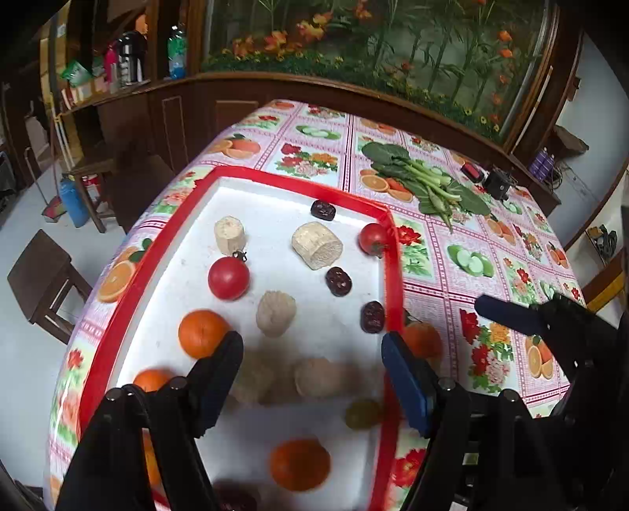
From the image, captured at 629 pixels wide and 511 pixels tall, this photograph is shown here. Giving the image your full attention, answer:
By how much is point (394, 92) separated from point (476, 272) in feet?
3.614

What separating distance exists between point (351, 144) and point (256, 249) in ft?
0.987

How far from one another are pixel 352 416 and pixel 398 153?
1.326 feet

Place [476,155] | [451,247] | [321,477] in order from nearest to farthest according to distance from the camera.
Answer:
[321,477] < [451,247] < [476,155]

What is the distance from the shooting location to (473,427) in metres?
0.068

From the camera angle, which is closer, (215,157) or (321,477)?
(321,477)

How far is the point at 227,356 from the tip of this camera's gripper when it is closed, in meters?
0.051

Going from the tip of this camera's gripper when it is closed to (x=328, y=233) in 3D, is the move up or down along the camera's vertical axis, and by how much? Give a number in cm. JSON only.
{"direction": "up", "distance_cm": 6.6}

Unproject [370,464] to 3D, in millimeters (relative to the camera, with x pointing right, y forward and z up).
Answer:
(41, 124, -135)

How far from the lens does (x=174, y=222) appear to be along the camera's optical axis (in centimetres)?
18.7

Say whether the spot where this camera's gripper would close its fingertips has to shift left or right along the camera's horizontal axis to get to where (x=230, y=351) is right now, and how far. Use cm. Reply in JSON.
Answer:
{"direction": "left", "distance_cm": 3.6}

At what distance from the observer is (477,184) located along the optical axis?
43.8cm

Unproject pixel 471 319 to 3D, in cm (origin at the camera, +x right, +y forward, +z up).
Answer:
(17.4, 21.6, -5.3)

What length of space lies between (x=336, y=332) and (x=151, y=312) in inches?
5.92

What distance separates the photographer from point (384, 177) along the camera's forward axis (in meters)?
0.344

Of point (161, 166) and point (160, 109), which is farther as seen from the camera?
point (160, 109)

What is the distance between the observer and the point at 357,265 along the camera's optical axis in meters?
0.229

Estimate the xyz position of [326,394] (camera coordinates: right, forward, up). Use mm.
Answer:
(10, 141, -79)

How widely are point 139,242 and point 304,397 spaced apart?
203 millimetres

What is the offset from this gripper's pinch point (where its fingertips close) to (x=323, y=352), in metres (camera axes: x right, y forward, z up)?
(0.009, 0.043, -0.026)

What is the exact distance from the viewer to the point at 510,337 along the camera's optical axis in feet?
0.691

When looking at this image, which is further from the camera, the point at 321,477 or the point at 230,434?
the point at 230,434

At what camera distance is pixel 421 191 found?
32.6 cm

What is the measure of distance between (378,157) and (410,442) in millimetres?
395

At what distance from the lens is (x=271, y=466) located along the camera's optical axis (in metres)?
0.103

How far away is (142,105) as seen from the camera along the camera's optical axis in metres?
0.759

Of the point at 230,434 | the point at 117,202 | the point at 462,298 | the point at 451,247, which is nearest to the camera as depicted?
the point at 230,434
